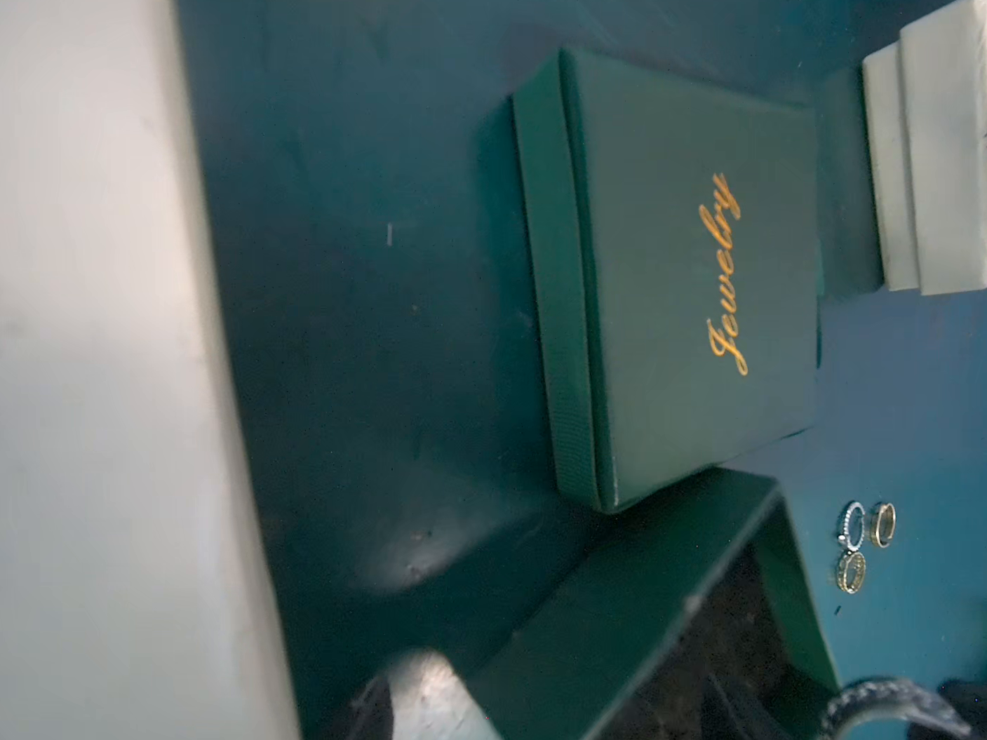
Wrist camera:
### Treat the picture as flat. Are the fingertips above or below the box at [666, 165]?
below

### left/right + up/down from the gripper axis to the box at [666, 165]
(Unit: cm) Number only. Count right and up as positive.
[+2.3, +8.5]

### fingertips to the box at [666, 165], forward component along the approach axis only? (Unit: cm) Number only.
4.1

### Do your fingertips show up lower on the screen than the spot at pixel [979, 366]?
yes

